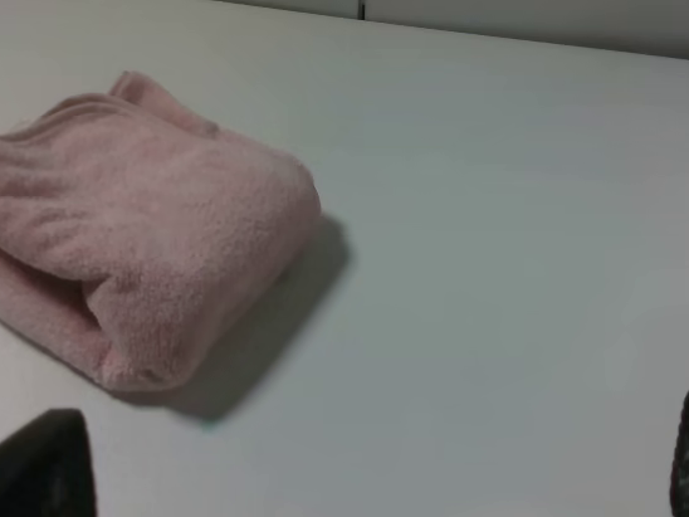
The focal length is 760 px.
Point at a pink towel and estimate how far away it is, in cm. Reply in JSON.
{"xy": [135, 222], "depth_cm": 40.3}
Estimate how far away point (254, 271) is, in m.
0.415
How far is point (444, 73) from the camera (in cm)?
64.0
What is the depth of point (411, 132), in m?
0.578
